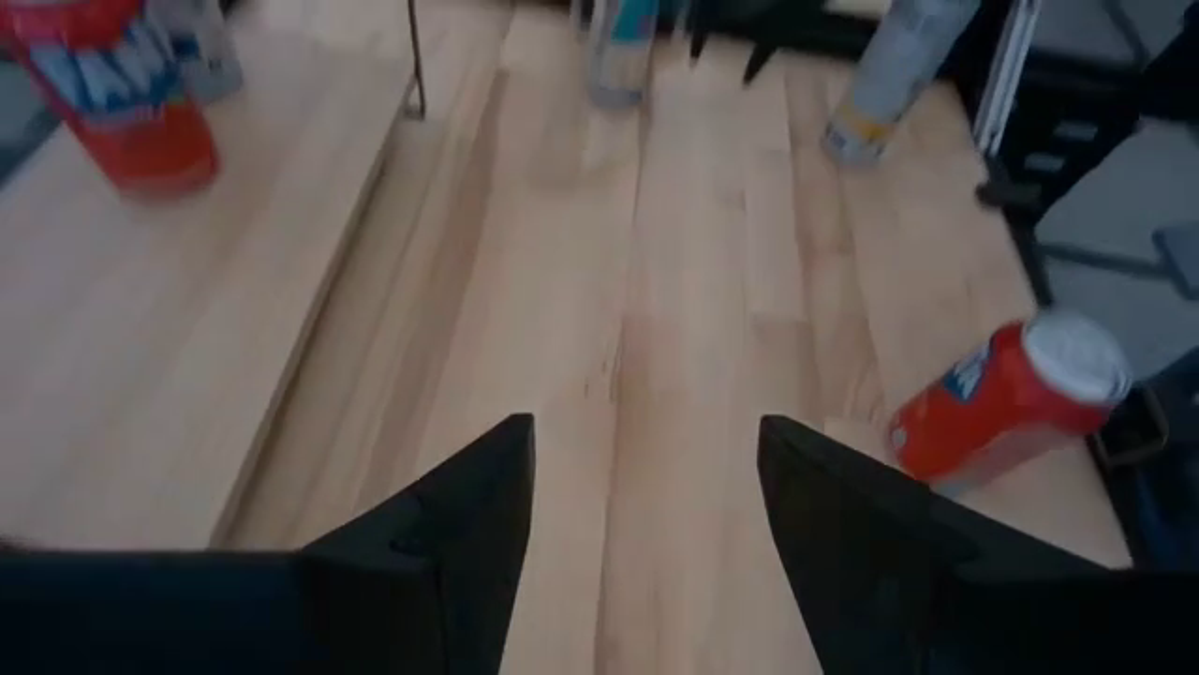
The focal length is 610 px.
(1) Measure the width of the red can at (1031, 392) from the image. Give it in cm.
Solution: Around 7 centimeters across.
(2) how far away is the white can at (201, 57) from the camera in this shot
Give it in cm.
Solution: The depth is 40 centimeters.
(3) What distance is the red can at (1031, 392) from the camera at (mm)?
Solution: Approximately 298 millimeters.
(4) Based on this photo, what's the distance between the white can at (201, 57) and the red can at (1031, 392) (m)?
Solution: Approximately 0.53 meters.
